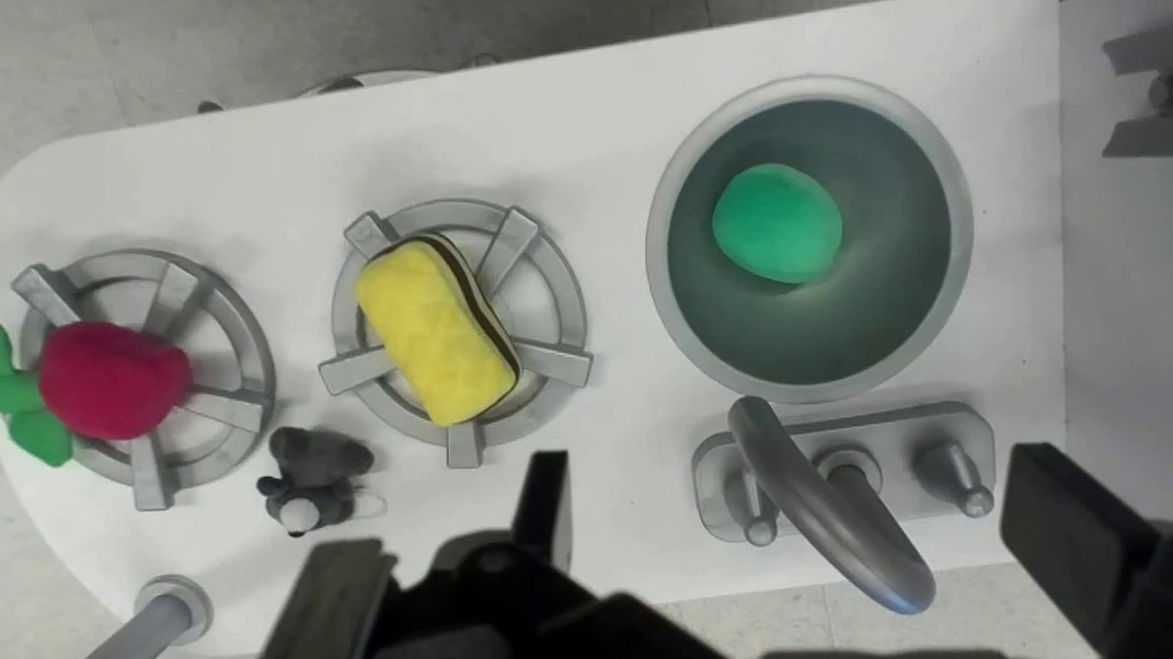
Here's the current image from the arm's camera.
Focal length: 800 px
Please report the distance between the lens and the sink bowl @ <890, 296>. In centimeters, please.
About 41.7 centimeters

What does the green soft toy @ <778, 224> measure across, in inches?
About 2.6 inches

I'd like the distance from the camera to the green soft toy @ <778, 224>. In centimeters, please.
About 41.4 centimeters

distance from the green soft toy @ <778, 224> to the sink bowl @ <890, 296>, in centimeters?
About 6.9 centimeters

